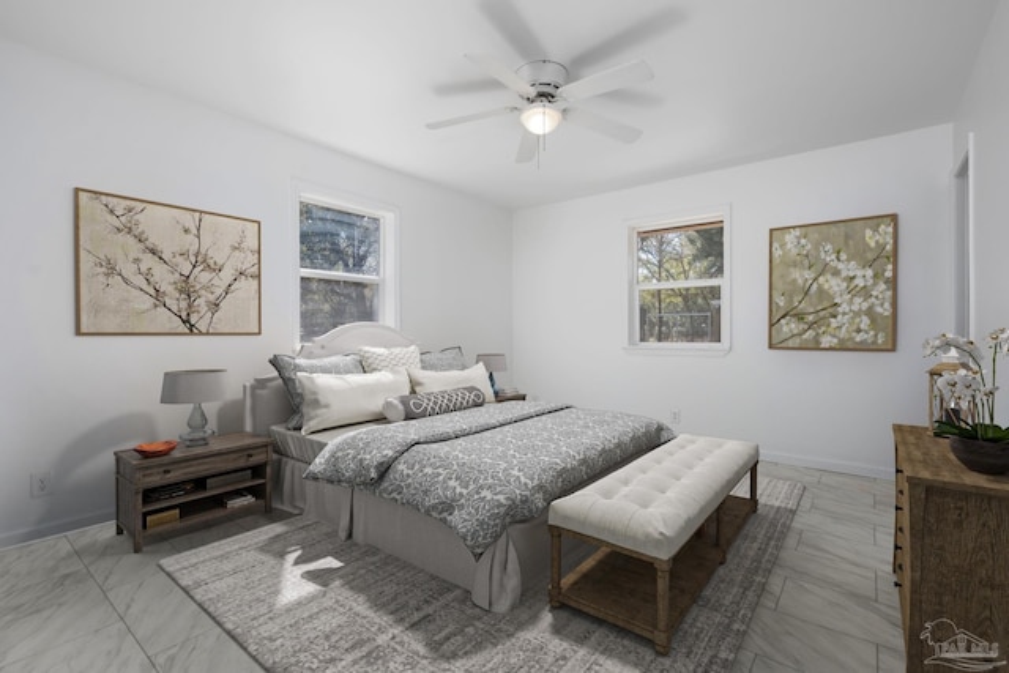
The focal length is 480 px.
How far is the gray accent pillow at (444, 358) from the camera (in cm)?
415.2
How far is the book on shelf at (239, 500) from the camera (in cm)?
285.0
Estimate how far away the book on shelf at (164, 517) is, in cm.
253.4
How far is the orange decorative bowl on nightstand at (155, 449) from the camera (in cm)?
254.9
